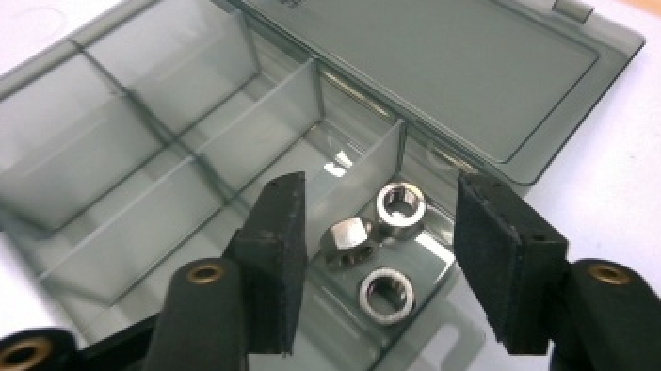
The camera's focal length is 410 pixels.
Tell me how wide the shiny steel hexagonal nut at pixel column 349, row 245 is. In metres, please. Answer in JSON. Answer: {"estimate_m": 0.021}
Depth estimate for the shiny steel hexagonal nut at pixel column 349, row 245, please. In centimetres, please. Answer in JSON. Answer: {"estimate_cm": 16.1}
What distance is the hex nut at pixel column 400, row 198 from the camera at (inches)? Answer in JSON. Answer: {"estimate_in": 7.0}
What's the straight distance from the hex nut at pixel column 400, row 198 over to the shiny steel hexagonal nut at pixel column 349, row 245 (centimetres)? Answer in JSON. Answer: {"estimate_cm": 3.3}
